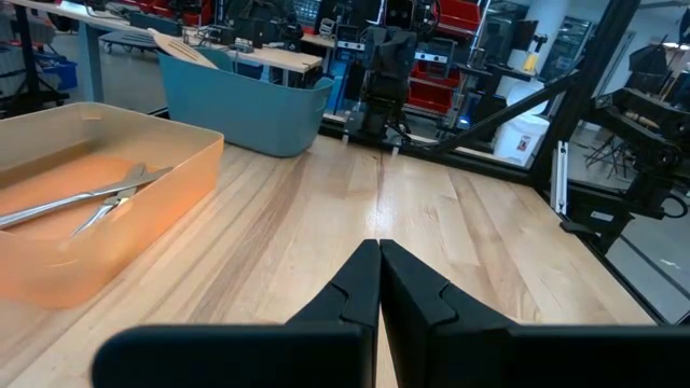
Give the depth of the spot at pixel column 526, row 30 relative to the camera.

approximately 378.0 cm

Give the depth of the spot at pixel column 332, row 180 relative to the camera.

approximately 55.0 cm

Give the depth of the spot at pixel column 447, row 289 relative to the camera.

approximately 7.2 cm

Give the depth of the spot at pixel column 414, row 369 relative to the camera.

approximately 7.0 cm

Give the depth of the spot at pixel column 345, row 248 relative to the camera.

approximately 39.4 cm

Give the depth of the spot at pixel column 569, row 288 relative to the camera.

approximately 42.6 cm

